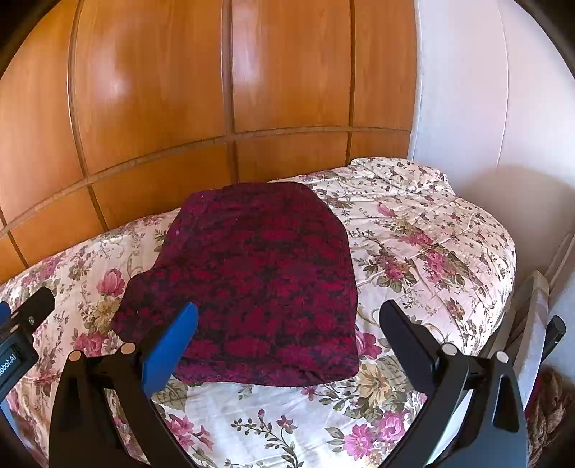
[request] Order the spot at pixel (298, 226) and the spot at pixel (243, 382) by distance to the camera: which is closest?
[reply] The spot at pixel (243, 382)
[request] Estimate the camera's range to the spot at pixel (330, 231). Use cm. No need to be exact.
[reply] About 24 cm
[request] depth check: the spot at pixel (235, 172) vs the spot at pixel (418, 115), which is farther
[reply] The spot at pixel (418, 115)
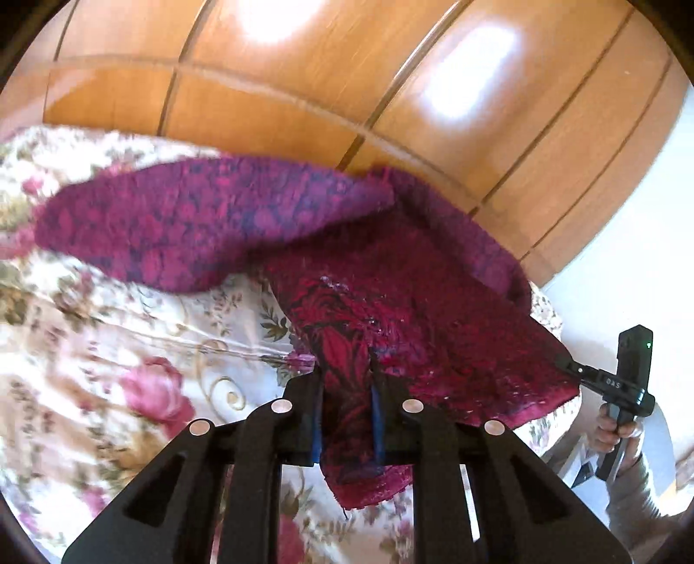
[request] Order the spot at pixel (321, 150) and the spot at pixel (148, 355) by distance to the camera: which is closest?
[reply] The spot at pixel (148, 355)
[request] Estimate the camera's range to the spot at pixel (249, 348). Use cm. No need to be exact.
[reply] About 22 cm
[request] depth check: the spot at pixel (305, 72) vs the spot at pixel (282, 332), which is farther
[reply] The spot at pixel (305, 72)
